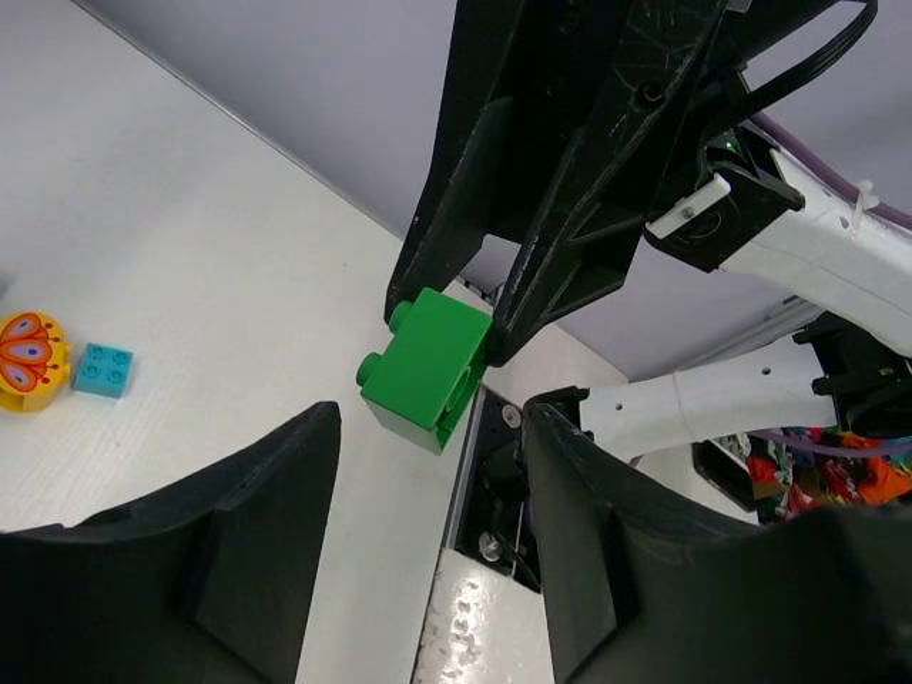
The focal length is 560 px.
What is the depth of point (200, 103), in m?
0.604
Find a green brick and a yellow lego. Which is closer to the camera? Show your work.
Green brick: pixel (422, 381), depth ≈ 12.4 cm
Yellow lego: pixel (33, 342), depth ≈ 37.0 cm
Depths: 12.4 < 37.0
Answer: green brick
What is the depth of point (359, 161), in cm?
70.1
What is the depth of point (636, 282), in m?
0.758
